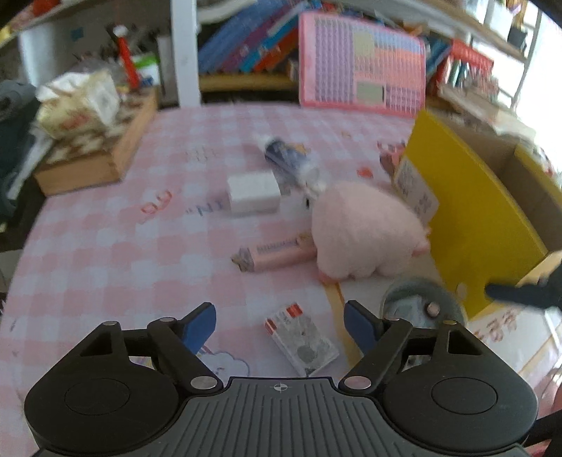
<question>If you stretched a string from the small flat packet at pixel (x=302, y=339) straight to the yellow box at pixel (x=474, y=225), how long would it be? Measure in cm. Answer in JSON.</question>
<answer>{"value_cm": 18.7}</answer>
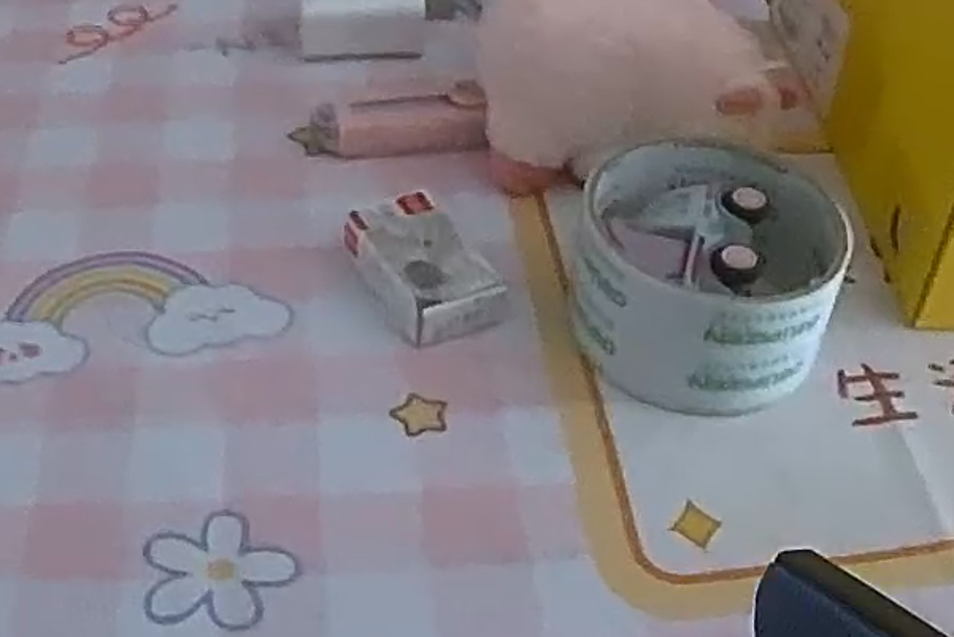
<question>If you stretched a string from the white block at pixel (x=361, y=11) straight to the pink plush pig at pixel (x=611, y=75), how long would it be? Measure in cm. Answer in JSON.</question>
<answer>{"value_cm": 13.0}</answer>
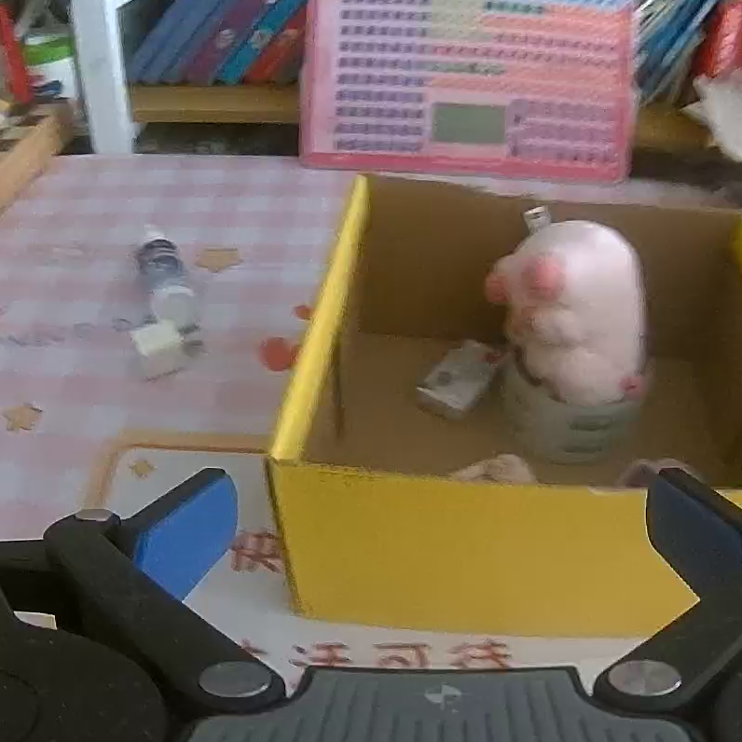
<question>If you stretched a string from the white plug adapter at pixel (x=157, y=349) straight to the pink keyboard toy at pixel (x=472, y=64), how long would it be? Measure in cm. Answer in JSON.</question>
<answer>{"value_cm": 41.0}</answer>
